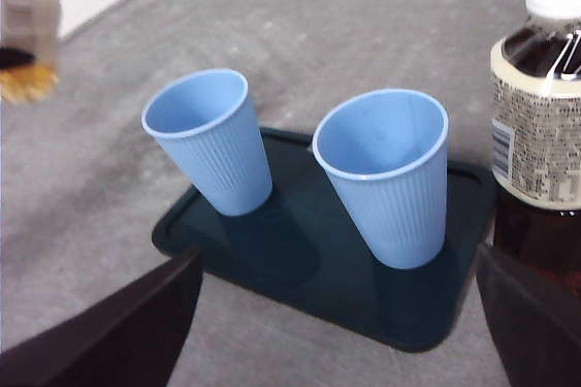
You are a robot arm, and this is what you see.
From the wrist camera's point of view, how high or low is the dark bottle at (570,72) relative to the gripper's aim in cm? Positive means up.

+3.4

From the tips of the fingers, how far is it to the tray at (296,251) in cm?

24.7

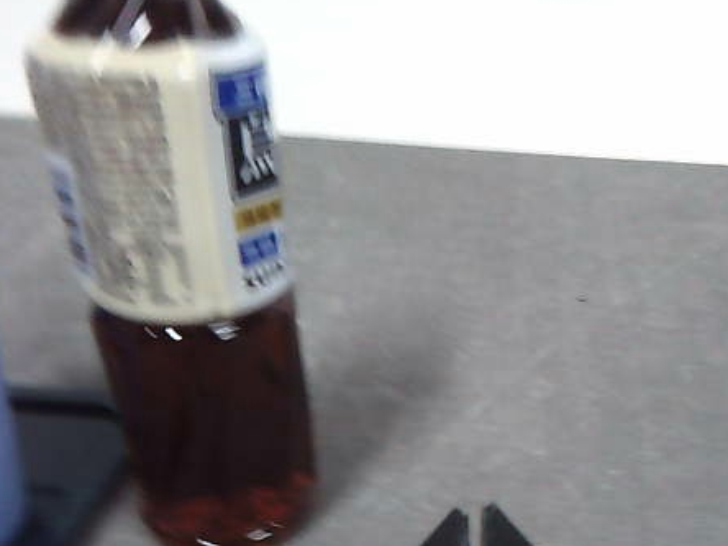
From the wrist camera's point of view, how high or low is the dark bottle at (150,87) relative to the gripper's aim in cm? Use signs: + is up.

+6.8

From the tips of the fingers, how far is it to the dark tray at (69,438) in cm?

25.5

